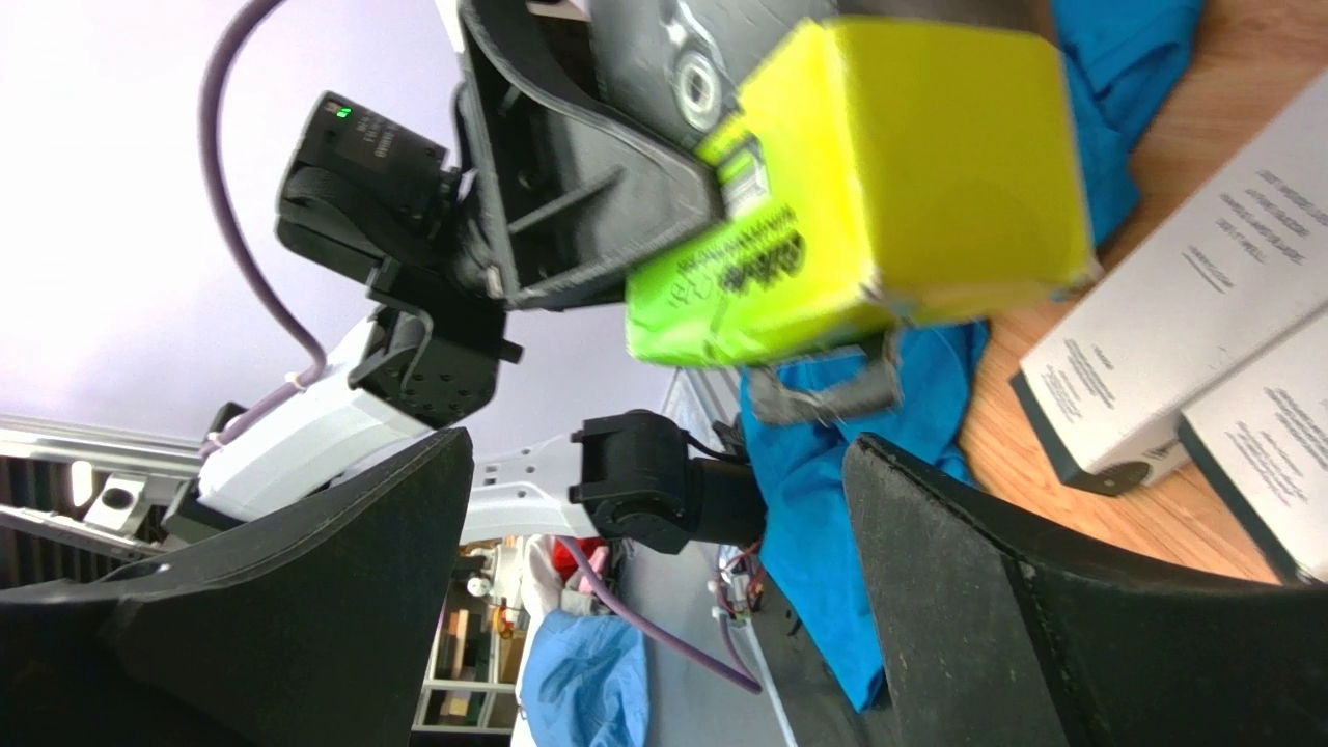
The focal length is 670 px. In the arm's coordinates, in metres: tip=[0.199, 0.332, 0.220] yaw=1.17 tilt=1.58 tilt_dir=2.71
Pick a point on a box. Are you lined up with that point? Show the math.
Box: pixel (1219, 283)
Where the gripper would land if lowered straight down: (1201, 562)
Offset right in the image ≈ 0.049 m
Offset up in the image ≈ 0.070 m
Image right, in the arm's axes = (cos(yaw), sin(yaw)) = (cos(1.17), sin(1.17)) = (0.390, 0.921)
Image up, in the arm's axes = (-sin(yaw), cos(yaw)) = (-0.921, 0.390)
Move = offset right × image right + offset up × image up = 0.049 × (0.390, 0.921) + 0.070 × (-0.921, 0.390) = (-0.045, 0.072) m
Target = tip + move = (0.199, 0.332) + (-0.045, 0.072) = (0.154, 0.404) m
Distance to move = √((-0.045)² + 0.072²) = 0.085 m
Lined up (within 0.02 m)? 0.085 ≥ 0.02, so no
